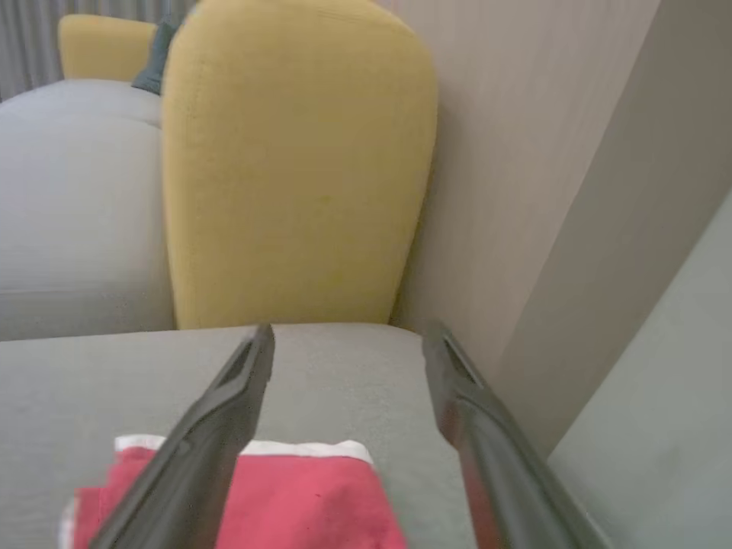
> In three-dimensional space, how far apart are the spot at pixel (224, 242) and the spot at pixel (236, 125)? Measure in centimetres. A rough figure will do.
12 cm
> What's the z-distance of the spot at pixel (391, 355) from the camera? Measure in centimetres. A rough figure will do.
39 cm.
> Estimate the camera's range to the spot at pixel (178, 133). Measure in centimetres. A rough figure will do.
The camera is 38 cm from the spot at pixel (178, 133).
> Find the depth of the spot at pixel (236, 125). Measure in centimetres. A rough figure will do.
About 37 cm from the camera.
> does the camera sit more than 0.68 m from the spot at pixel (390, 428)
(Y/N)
N
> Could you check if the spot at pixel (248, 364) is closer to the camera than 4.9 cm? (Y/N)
N
